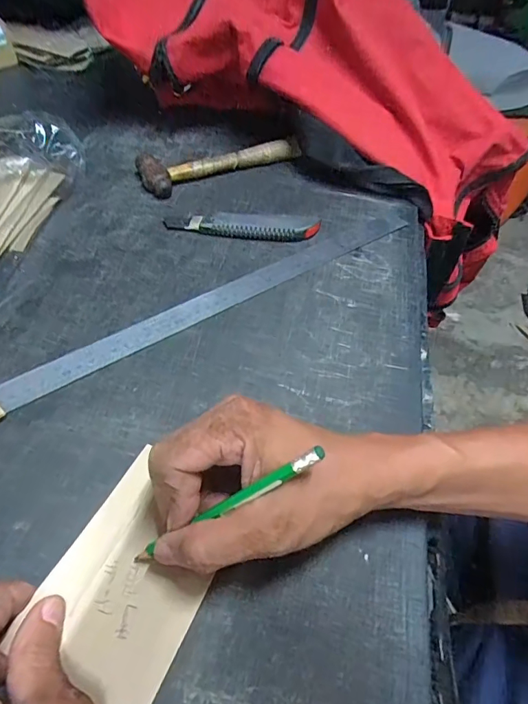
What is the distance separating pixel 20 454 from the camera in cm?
29.5

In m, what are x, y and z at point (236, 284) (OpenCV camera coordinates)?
(-0.026, -0.065, 0.418)

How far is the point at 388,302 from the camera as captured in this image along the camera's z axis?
1.361ft

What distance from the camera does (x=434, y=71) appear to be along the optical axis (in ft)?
2.01

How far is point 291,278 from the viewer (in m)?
0.43

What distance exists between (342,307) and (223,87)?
36.8 centimetres

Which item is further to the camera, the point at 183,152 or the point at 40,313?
the point at 183,152

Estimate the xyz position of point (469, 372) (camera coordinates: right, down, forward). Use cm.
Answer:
(66.2, 6.5, 139.2)

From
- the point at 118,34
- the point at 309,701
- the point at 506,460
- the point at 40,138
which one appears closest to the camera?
the point at 309,701

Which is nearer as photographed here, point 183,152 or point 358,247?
point 358,247

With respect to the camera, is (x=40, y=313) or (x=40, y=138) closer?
(x=40, y=313)

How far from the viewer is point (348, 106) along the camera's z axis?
0.62 m

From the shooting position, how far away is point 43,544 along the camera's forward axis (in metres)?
0.26

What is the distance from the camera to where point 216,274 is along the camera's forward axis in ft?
1.39

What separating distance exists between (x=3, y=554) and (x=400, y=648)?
0.23 meters

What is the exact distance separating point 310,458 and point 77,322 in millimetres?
265

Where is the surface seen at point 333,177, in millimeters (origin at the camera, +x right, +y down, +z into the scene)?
(88, -220, 544)

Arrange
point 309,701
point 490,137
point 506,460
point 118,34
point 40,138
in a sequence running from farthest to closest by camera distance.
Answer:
point 490,137
point 118,34
point 40,138
point 506,460
point 309,701

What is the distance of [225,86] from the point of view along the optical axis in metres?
0.56

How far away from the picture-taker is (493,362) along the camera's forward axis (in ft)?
4.70

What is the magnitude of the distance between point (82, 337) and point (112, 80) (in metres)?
0.75

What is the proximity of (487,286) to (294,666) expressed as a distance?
171.0 cm

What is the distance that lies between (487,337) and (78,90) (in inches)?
54.41
